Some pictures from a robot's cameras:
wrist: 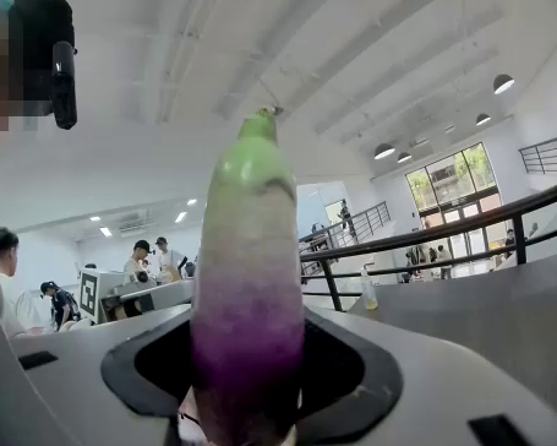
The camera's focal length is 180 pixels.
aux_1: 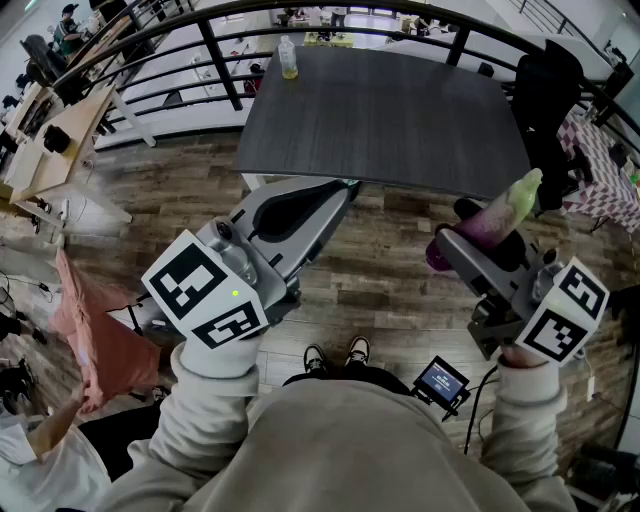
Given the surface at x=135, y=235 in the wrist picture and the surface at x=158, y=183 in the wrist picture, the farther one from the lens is the surface at x=135, y=235 in the wrist picture.
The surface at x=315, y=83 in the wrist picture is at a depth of 318 centimetres.
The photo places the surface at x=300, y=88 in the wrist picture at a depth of 326 centimetres.
